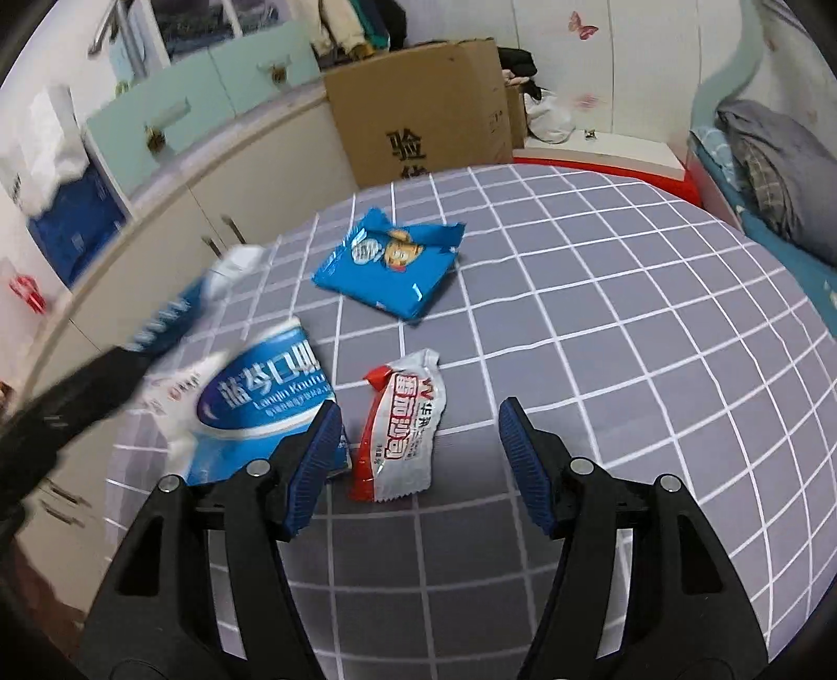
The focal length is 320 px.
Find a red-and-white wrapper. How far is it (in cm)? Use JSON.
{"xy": [403, 429], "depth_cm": 13.2}
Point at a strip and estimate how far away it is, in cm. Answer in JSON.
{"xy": [173, 314], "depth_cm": 22.5}
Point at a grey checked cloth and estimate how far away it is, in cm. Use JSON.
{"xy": [602, 340], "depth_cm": 14.2}
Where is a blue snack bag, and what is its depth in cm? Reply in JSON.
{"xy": [387, 267], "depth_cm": 18.7}
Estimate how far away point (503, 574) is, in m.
0.09
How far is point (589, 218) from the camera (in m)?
0.20
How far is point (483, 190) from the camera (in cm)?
25.6
